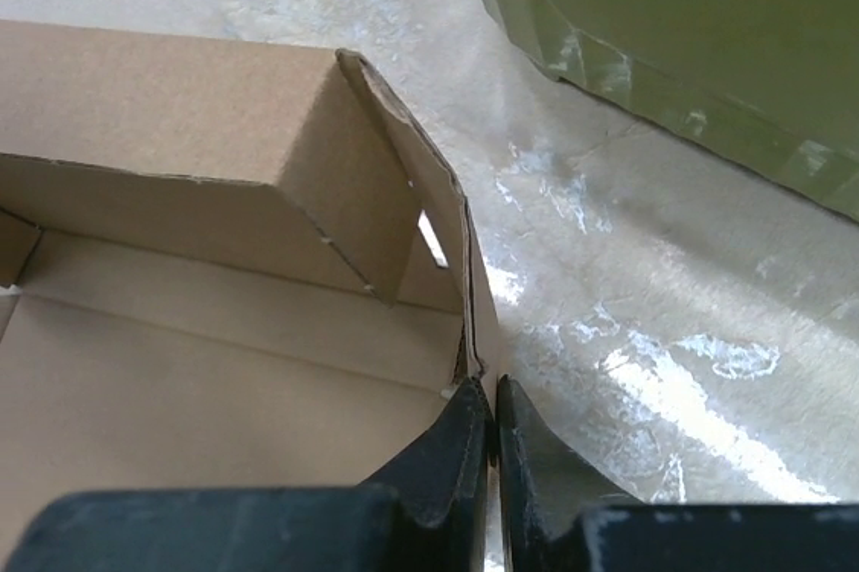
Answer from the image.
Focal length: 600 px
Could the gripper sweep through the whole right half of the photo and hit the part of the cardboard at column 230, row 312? no
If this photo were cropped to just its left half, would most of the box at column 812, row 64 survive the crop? no
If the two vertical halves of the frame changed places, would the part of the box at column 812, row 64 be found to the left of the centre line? yes
